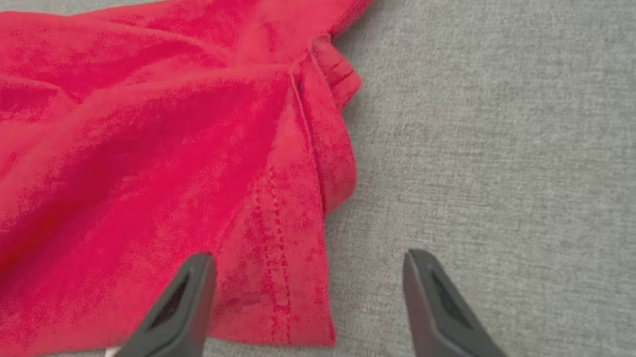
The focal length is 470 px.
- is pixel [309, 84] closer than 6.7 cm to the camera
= no
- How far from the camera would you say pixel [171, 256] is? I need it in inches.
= 6
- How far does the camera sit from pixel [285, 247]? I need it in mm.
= 119
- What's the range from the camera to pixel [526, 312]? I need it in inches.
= 5
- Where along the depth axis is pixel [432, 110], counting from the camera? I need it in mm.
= 159
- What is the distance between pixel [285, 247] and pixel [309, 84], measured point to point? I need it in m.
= 0.05
